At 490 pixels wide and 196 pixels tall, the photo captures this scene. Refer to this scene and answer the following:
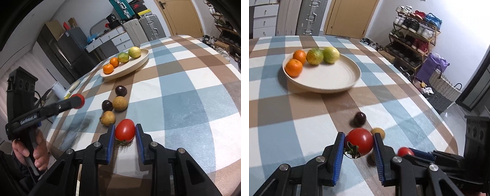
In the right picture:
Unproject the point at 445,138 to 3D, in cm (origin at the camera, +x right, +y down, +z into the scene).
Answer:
(23.1, 11.5, 30.1)

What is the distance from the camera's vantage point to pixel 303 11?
3.667ft

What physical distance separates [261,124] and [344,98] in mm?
175

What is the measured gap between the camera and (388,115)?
273 mm

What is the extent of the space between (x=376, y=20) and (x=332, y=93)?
260.2 centimetres

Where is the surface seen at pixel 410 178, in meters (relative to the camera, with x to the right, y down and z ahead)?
(0.025, 0.047, 0.058)

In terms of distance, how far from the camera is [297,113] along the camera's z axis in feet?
0.601

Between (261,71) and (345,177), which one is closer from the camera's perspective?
(345,177)

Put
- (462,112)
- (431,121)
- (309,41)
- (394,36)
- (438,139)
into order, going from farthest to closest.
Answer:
(462,112)
(394,36)
(309,41)
(431,121)
(438,139)

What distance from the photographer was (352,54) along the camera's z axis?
459mm

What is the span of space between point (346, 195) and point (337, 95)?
0.635ft

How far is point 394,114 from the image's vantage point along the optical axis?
0.284m

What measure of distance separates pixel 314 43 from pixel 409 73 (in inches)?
57.32

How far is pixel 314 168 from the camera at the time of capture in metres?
0.062

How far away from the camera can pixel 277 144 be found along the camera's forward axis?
12.9 cm

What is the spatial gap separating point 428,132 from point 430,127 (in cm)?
2.5

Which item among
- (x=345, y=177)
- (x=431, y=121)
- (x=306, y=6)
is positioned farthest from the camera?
(x=306, y=6)

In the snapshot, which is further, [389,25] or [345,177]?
[389,25]

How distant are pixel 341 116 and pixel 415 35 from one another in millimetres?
1765

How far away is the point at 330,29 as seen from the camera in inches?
79.16

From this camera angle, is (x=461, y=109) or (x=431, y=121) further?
(x=461, y=109)

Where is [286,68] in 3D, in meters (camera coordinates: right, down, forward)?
(-0.177, -0.067, 0.213)

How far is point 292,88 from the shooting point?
0.216m
